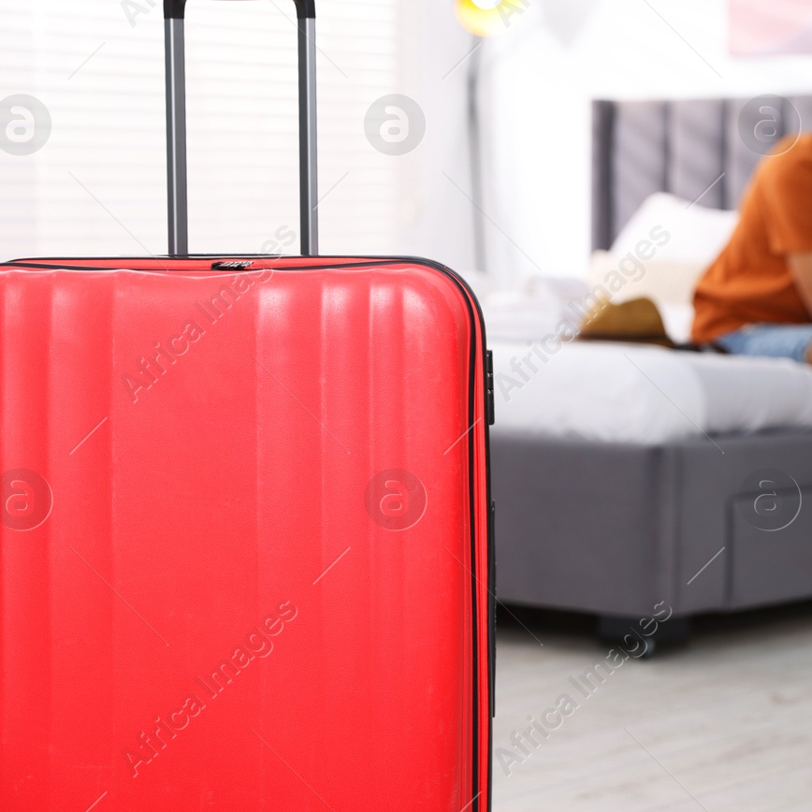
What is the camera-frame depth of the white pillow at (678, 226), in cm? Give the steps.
Edge pixels: (629, 220), (723, 246)
Actual size parallel to the image plane ≈ 25.4 cm
Apparent size = √((723 - 629)² + (246 - 220)²) = 98 px
Focal length ≈ 1590 px
Depth = focal length × actual size / apparent size = 1590 × 25.4 / 98 = 412.1 cm
